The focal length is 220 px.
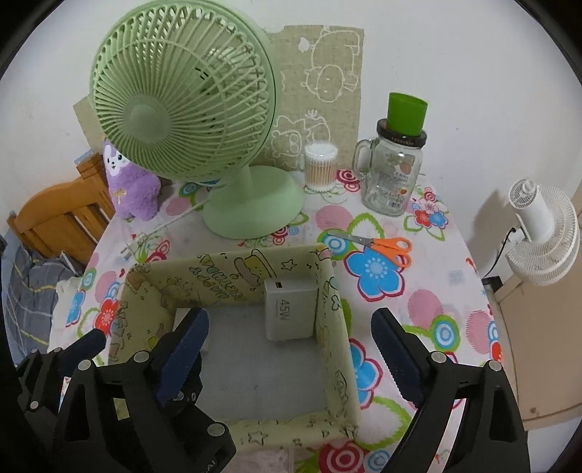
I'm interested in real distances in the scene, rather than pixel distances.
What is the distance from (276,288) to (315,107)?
31.7 centimetres

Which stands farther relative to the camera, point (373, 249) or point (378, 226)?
point (378, 226)

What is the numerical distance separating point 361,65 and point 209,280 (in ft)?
1.274

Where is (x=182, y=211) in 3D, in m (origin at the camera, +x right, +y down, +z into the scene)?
(-0.200, -0.071, 0.381)

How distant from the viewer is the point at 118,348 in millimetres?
140

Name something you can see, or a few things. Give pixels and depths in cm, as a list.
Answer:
- orange scissors (385, 245): 29.9 cm
- green fan (189, 109): 13.5 cm
- fabric box (329, 291): 16.2 cm
- table (418, 291): 25.2 cm

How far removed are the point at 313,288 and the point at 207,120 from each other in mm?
167

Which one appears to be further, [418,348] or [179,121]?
[179,121]

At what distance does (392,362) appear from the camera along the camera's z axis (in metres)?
0.084

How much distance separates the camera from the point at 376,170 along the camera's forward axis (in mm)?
285

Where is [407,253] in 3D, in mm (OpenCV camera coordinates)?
(168, 6, 289)

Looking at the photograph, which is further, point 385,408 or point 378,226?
point 378,226

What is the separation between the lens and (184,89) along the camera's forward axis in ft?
0.393

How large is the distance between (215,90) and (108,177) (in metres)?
0.352

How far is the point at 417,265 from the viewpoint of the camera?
27.5cm

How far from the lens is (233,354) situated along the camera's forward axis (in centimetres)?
21.8

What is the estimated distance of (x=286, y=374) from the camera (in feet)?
0.665

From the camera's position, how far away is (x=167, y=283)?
206 millimetres
